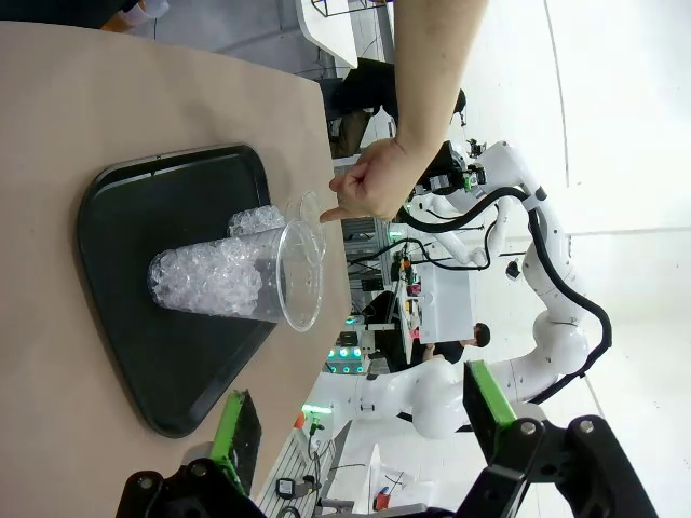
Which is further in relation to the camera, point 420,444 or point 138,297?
point 420,444

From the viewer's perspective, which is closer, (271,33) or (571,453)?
(571,453)

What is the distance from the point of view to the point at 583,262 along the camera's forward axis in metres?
4.025

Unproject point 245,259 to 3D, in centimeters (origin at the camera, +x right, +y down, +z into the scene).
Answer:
(-8.3, -1.6, 28.9)

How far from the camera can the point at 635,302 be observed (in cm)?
395.8

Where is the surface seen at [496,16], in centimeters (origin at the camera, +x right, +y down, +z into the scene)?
(153.5, -285.0, 333.3)

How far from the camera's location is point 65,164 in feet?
0.771

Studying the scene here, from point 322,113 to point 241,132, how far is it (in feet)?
1.359

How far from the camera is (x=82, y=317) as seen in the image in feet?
0.842

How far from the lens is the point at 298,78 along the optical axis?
2.332 feet

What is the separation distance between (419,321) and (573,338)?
2037 mm

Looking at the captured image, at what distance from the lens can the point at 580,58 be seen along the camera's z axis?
10.682 feet

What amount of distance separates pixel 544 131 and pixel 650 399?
2973 millimetres

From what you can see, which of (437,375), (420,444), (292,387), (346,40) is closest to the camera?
(292,387)

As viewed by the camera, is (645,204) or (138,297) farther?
(645,204)

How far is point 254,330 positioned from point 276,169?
26.9 cm

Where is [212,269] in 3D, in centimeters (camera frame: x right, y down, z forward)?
(-11.5, -0.9, 30.0)

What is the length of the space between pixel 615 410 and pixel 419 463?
1.855 meters

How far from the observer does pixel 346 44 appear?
1067 millimetres

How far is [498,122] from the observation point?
3.811m

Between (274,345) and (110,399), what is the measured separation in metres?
0.333

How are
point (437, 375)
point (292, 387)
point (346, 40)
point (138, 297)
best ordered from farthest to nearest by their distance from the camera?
point (346, 40)
point (437, 375)
point (292, 387)
point (138, 297)

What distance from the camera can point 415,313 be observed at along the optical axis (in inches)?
112.40
